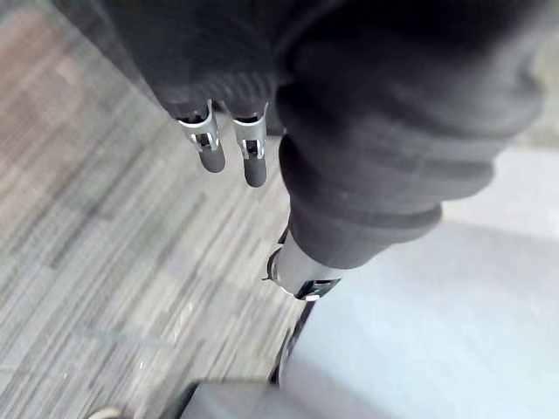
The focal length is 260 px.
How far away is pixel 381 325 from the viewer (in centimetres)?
125.7

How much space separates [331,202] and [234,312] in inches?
36.69

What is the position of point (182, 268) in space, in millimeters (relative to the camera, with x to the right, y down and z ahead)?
(-307, 144, 773)

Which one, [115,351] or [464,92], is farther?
[115,351]

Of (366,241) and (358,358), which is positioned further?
(358,358)

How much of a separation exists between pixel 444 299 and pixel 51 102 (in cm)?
147.5

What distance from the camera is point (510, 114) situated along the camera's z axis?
0.347 feet

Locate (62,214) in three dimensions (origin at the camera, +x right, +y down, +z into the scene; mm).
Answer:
(-451, -10, 529)

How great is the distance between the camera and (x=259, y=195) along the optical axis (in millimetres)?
944

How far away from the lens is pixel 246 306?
1034 millimetres

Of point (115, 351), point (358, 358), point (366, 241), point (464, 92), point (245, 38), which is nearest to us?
point (245, 38)

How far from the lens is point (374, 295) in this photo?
1.346 m

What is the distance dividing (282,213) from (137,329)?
61.3 centimetres

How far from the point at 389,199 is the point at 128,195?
0.636 meters

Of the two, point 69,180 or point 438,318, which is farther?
point 438,318

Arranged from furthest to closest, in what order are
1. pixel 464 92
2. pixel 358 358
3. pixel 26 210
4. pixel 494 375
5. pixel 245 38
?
pixel 358 358 → pixel 494 375 → pixel 26 210 → pixel 464 92 → pixel 245 38

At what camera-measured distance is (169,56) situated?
72 mm

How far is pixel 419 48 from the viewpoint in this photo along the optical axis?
0.305 ft

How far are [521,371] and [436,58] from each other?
1.341 metres

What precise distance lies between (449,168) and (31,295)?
0.724 metres

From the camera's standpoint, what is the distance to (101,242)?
59.3 cm

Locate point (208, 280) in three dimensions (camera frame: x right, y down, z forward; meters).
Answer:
(-0.255, 0.200, 0.857)

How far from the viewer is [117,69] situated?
542mm
